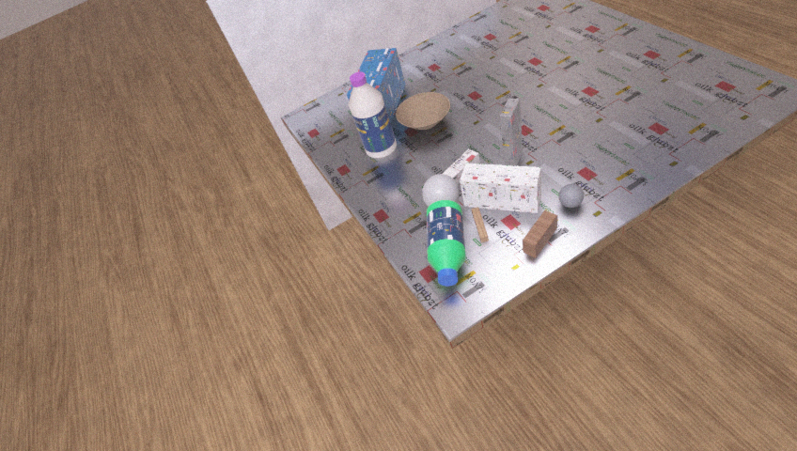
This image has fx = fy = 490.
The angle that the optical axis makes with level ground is 48°.
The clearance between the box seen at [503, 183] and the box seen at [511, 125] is 5.8 cm.
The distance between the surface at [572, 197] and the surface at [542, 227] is 7.9 cm.
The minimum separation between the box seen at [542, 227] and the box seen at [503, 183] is 2.4 cm.
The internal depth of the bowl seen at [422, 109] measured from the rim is 2.9 cm.
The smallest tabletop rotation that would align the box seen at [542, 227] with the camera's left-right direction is 51°.
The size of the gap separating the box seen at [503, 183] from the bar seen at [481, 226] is 0.8 cm.
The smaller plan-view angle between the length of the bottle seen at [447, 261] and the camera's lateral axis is 89°.
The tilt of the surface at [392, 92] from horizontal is 90°.
